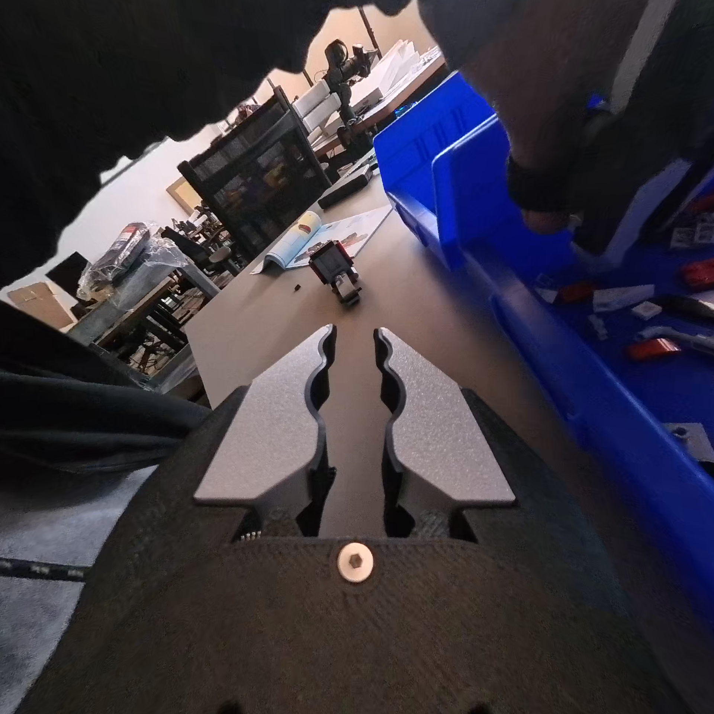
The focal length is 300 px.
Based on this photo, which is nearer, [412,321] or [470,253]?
[470,253]

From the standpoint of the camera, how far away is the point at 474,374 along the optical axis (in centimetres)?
19.1

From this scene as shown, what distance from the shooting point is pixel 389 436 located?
79mm

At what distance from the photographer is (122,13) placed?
13.4 cm

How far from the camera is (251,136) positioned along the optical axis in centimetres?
99.8

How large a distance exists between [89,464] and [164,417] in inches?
2.33

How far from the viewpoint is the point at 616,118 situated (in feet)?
0.265

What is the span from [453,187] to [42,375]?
32.1cm

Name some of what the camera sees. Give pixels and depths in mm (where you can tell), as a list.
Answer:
- open instruction booklet [327,235]
- small red-and-black Lego build [335,272]: 364 mm
- grey table [440,331]: 232 mm
- blue bin [579,367]: 106 mm

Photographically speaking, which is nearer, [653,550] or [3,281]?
[653,550]

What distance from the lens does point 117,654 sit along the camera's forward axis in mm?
41

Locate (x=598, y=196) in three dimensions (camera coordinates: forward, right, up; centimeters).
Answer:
(9.9, 8.0, 5.3)

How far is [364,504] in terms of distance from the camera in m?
0.175

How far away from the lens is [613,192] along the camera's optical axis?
0.313 ft

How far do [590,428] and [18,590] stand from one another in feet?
0.830

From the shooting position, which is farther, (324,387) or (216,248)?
(216,248)

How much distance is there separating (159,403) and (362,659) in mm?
281

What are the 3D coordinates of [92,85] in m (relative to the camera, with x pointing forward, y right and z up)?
(0.156, -0.138, 0.142)
